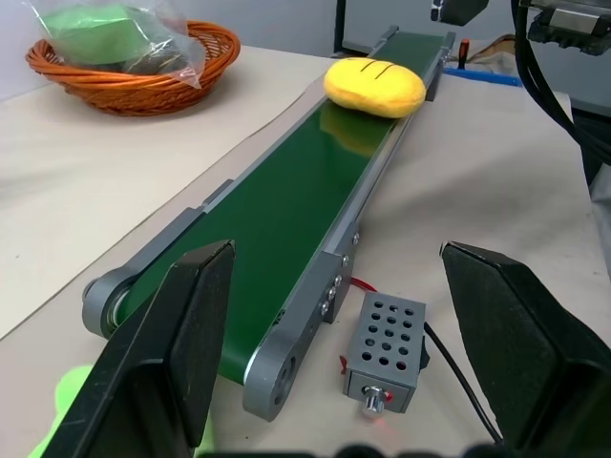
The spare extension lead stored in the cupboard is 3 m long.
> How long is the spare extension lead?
3 m
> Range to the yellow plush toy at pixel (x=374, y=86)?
From the viewpoint of this photo, the yellow plush toy at pixel (x=374, y=86) is 35 centimeters away.
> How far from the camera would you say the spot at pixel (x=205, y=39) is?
The range from the camera to the spot at pixel (x=205, y=39) is 60 centimeters.
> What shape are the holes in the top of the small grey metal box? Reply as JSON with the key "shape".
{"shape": "round"}
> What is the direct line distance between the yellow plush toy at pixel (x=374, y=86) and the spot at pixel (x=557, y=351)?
The vector from the yellow plush toy at pixel (x=374, y=86) to the spot at pixel (x=557, y=351) has a length of 33 centimeters.
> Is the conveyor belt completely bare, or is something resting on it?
Something is resting on it, a soft yellow object.
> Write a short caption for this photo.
Robot gripper beside a green conveyor belt
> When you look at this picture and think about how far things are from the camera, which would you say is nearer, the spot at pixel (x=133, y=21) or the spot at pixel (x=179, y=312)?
Checking the spot at pixel (x=133, y=21) against the spot at pixel (x=179, y=312), the one with less depth is the spot at pixel (x=179, y=312).
